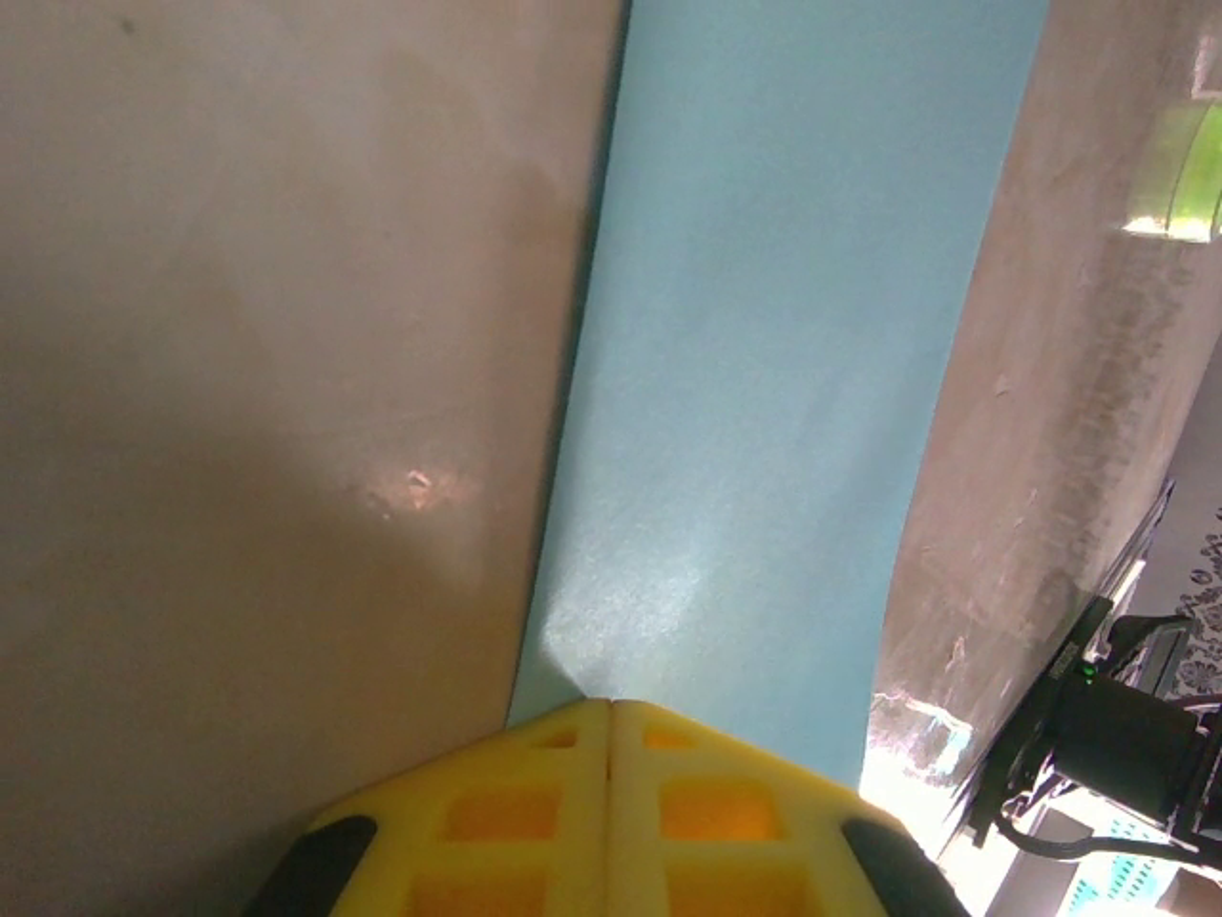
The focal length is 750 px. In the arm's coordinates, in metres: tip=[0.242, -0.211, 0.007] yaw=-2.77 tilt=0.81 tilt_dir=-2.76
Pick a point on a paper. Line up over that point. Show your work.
Paper: pixel (783, 383)
Going straight down, the gripper lands at: (597, 734)
Offset right in the image ≈ 0.033 m
Offset up in the image ≈ 0.039 m
Image right, in the arm's axes = (cos(yaw), sin(yaw)) = (cos(-2.77), sin(-2.77)) = (-0.932, -0.363)
Image up, in the arm's axes = (-sin(yaw), cos(yaw)) = (0.363, -0.932)
Move = offset right * image right + offset up * image up = 0.033 * (-0.932, -0.363) + 0.039 * (0.363, -0.932) = (-0.017, -0.048) m
Target = tip + move = (0.242, -0.211) + (-0.017, -0.048) = (0.225, -0.259) m
Length of the move = sqrt((-0.017)^2 + (-0.048)^2) = 0.051 m
Already lined up (within 0.02 m)? 0.051 >= 0.02, so no
